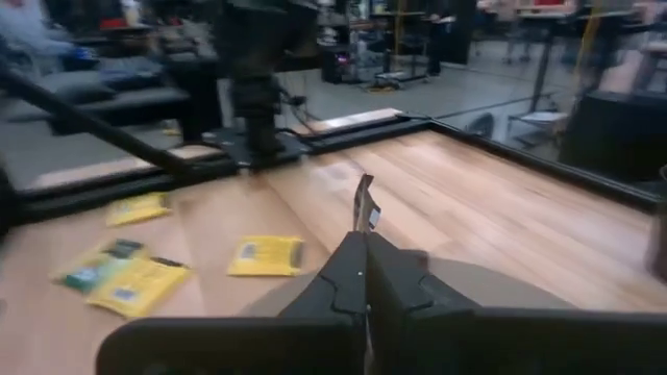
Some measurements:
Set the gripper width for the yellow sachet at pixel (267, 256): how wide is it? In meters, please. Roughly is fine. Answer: 0.07 m
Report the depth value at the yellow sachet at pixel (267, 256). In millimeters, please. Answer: 368 mm
